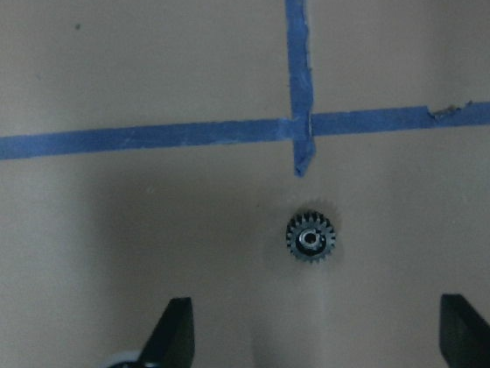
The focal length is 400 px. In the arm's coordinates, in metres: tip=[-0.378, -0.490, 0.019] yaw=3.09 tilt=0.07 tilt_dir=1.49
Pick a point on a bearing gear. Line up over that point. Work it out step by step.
Bearing gear: at (310, 232)
Where the gripper would land: (309, 271)
Offset right in the picture: about 0.001 m
Offset up in the picture: about 0.022 m
Picture right, in the arm's axes = (cos(yaw), sin(yaw)) = (cos(3.09), sin(3.09)) = (-0.999, 0.052)
Picture up, in the arm's axes = (-sin(yaw), cos(yaw)) = (-0.052, -0.999)
Move = offset right * picture right + offset up * picture up = 0.001 * (-0.999, 0.052) + 0.022 * (-0.052, -0.999) = (-0.002, -0.022) m
Target = tip + move = (-0.378, -0.490) + (-0.002, -0.022) = (-0.380, -0.512) m
Length of the move = sqrt((-0.002)^2 + (-0.022)^2) = 0.022 m
Lined up to begin with (within 0.02 m)? 0.022 >= 0.02, so no
